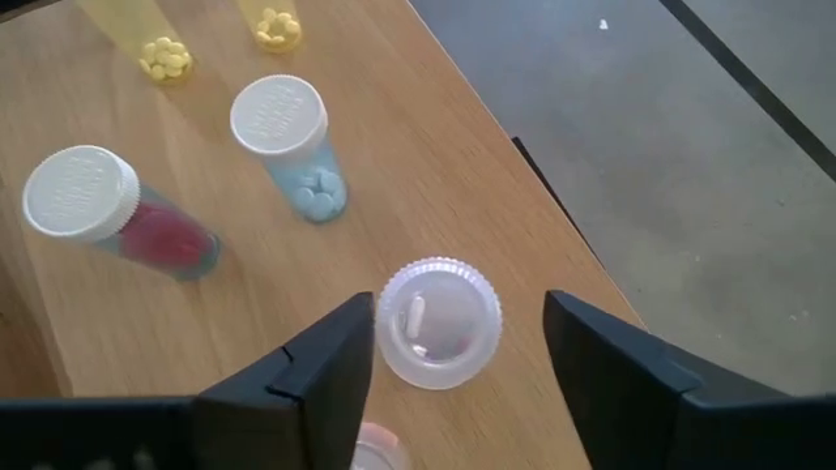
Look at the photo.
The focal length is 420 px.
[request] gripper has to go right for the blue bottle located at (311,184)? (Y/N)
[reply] N
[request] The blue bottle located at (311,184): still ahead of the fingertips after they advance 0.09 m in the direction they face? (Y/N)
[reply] N
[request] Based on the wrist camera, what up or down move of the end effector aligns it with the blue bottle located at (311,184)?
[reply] 0.02 m up
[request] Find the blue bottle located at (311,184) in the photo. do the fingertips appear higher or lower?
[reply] lower
